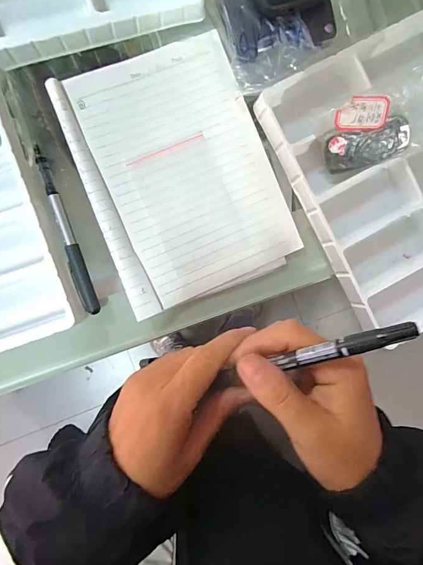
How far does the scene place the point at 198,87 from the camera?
29.5 centimetres

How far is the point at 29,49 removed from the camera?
0.893 feet

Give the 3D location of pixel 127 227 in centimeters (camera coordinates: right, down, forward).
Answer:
(-6.9, -4.6, 29.0)

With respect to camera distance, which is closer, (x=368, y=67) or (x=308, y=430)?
(x=308, y=430)

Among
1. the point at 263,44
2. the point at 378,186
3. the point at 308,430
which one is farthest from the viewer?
the point at 378,186

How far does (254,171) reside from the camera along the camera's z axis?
0.30 meters

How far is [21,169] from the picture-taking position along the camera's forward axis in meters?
0.27

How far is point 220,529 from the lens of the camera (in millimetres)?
227

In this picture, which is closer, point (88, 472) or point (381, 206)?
point (88, 472)

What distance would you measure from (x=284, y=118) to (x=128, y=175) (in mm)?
144

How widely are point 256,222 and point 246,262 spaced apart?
1.42 inches

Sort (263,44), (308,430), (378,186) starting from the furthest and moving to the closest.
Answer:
1. (378,186)
2. (263,44)
3. (308,430)

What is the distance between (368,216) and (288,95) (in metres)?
0.13

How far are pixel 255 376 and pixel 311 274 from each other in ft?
0.53

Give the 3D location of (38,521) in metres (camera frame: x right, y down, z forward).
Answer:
(-0.095, 0.131, 0.194)

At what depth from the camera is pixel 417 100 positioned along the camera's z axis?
26.1cm

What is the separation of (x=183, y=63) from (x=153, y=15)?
0.04 metres

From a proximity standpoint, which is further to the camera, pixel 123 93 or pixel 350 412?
pixel 123 93

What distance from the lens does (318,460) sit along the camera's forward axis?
7.30 inches

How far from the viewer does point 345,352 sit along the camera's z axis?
0.560 feet

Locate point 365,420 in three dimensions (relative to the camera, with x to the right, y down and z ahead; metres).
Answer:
(0.083, 0.075, 0.190)

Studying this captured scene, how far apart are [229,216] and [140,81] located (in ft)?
0.43

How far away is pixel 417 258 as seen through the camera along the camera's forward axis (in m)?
0.31
